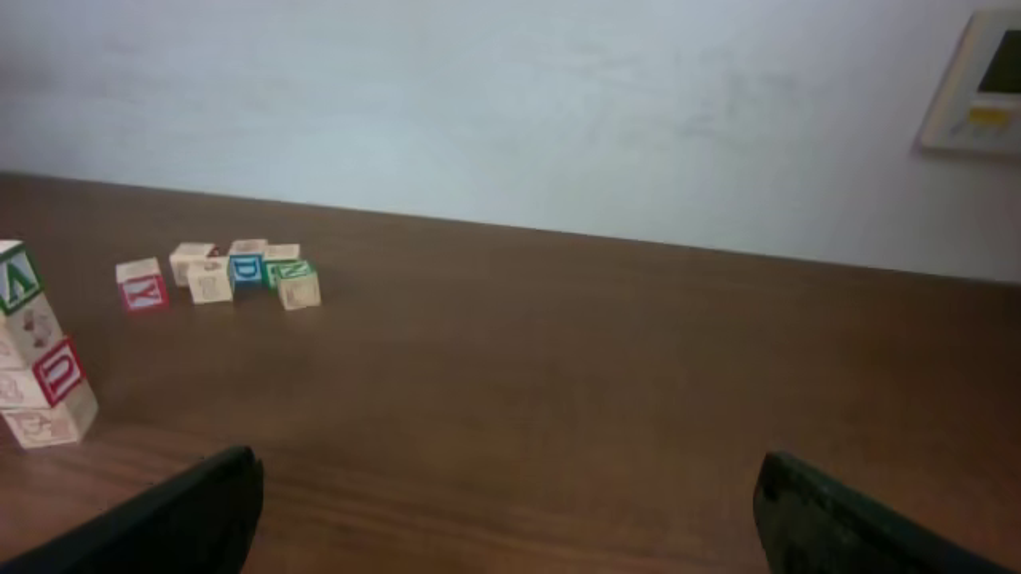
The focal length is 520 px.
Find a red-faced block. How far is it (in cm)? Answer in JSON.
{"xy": [139, 278], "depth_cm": 42.1}
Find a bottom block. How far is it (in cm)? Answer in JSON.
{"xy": [43, 428], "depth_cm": 29.9}
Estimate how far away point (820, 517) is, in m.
0.08
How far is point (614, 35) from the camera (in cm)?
51.7
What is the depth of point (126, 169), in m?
0.67
